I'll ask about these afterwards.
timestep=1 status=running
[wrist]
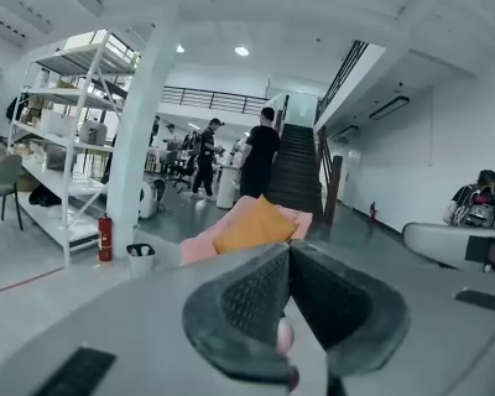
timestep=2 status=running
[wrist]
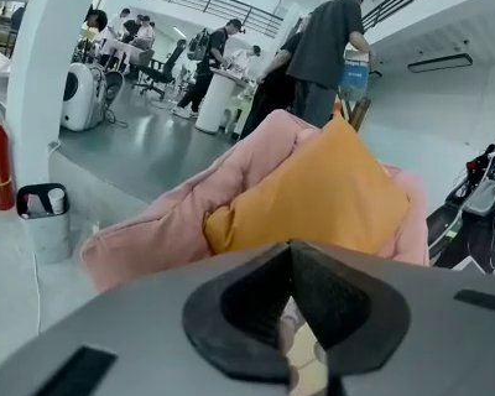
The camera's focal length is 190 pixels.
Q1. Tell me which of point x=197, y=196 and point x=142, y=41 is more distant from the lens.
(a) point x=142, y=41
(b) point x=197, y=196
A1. a

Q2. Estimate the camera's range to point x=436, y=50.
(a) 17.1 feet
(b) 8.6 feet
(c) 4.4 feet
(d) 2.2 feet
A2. c

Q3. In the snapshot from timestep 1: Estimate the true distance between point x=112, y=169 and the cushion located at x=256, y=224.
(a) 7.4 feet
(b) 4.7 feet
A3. b

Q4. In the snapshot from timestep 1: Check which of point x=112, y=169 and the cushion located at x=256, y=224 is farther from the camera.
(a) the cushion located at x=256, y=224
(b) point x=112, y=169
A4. b

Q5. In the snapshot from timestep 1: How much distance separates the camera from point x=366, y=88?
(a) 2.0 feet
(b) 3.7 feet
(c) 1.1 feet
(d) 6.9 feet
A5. d

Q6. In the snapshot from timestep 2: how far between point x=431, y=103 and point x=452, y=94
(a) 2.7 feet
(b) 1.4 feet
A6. b

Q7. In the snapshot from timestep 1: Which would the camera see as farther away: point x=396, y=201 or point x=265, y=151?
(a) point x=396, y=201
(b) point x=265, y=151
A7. a

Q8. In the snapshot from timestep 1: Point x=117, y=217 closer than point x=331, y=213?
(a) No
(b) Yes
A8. b

